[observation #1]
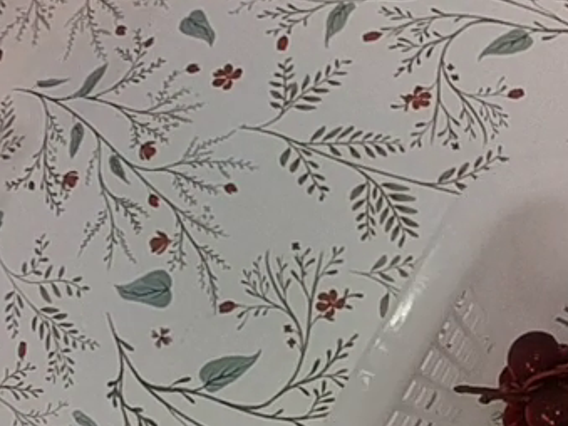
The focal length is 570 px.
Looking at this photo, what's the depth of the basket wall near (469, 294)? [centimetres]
15.7

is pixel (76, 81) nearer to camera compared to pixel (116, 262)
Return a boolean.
false

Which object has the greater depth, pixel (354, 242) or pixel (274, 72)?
pixel (274, 72)

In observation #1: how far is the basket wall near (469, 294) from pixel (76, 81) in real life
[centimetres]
29.1

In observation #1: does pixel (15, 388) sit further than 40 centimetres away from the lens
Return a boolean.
false

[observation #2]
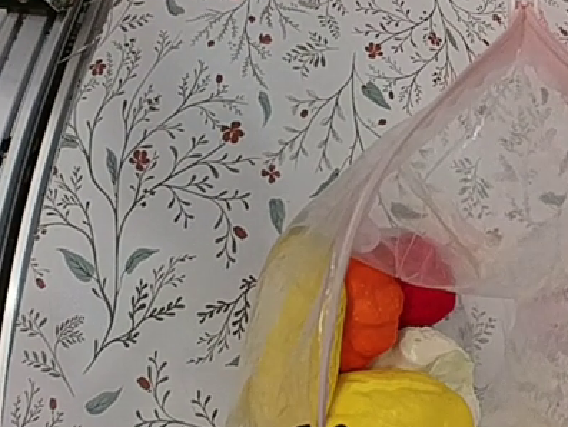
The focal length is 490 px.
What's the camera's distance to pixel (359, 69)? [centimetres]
43.1

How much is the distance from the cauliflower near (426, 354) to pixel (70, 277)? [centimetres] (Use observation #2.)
25.2

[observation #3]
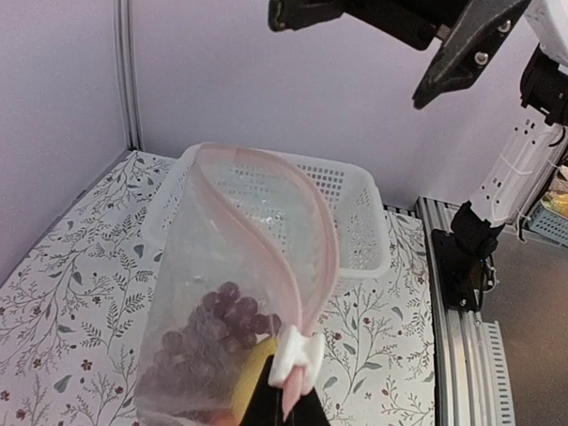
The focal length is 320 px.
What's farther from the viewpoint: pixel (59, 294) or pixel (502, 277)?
pixel (502, 277)

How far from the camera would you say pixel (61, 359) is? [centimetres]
33.7

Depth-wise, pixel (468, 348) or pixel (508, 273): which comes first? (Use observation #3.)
pixel (468, 348)

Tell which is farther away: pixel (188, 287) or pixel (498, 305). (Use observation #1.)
pixel (188, 287)

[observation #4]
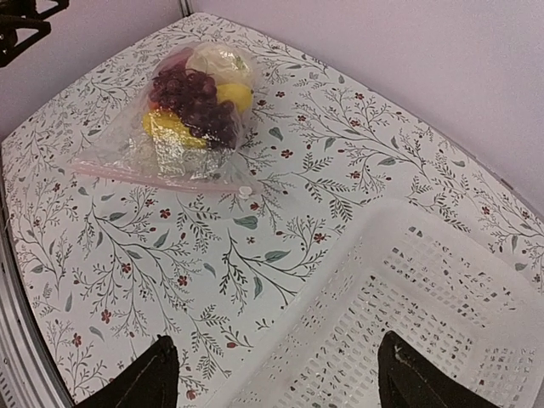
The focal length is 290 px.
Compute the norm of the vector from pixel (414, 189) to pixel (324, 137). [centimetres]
16.2

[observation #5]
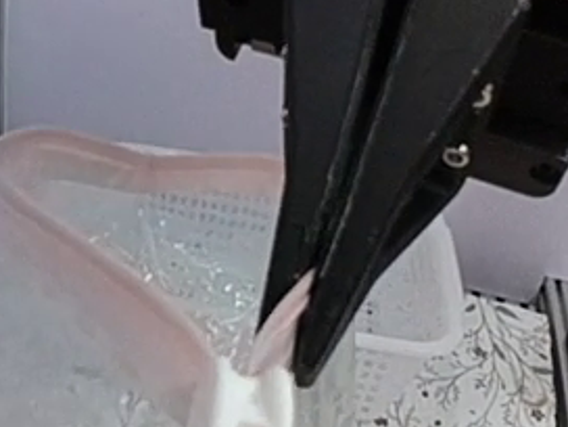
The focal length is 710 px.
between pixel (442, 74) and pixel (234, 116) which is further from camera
pixel (234, 116)

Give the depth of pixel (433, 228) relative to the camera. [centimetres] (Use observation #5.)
64.3

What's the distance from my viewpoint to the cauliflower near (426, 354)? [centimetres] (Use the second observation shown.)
28.8

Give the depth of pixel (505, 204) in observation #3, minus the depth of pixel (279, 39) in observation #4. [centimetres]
-19.9

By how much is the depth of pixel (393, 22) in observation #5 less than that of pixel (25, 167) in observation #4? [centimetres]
34.3

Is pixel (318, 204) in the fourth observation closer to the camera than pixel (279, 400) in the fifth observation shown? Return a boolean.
false

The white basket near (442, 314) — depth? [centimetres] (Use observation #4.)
29.8

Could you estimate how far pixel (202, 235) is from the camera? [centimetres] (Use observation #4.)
37.6

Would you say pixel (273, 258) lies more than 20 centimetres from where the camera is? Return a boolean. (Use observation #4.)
true

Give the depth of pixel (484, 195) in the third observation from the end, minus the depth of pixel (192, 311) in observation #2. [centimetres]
9.4

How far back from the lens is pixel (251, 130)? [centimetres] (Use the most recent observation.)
82.6

